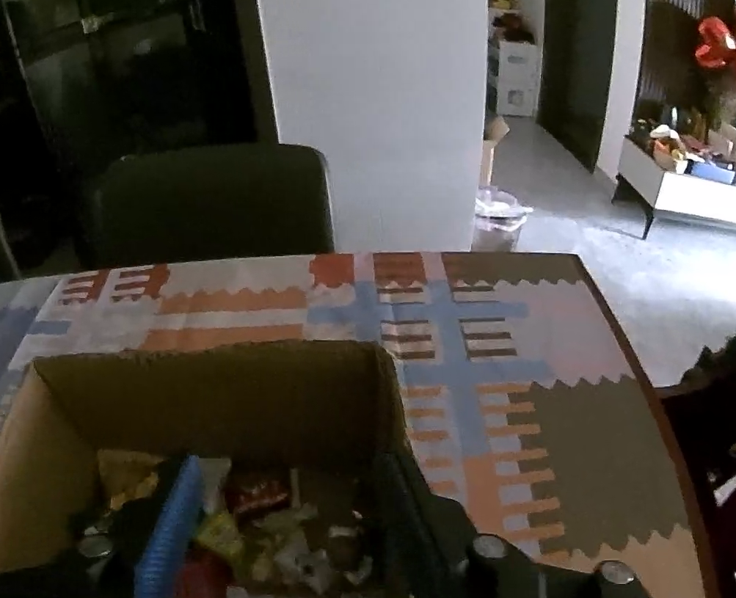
From the viewpoint of this photo, pixel [336, 155] is 1274 mm away.
Pixel [167, 4] is at a depth of 992 mm.
Checking pixel [17, 326] against pixel [315, 90], the farther from the camera turns out to be pixel [315, 90].
